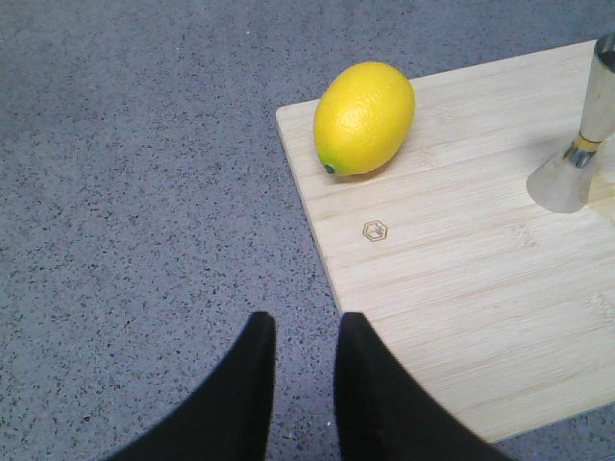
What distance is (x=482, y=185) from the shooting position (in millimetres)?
347

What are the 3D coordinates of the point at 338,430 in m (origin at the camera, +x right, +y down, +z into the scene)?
(0.007, 0.048, 0.105)

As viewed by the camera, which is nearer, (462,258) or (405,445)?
(405,445)

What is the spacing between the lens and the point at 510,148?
0.366 meters

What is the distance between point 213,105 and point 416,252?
0.746 ft

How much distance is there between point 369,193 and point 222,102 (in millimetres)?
171

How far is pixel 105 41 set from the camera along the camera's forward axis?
0.480 metres

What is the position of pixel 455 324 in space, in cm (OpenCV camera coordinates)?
(8.9, 6.8, 28.9)

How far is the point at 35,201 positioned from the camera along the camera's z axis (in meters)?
0.370

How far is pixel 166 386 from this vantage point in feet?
0.950

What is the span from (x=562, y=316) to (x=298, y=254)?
0.564 ft

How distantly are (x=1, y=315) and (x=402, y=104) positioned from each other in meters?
0.302

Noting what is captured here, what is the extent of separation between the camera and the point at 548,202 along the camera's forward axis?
332 mm

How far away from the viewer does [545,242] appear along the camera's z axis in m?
0.319

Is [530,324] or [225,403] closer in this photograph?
[225,403]

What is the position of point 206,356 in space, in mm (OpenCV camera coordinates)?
(-64, 91, 299)

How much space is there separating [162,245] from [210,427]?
29.1cm

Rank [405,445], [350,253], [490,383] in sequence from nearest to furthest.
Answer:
[405,445] → [490,383] → [350,253]

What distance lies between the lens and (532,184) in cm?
33.9

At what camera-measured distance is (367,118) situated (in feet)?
1.016

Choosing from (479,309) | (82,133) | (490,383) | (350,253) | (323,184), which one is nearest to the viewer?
(490,383)
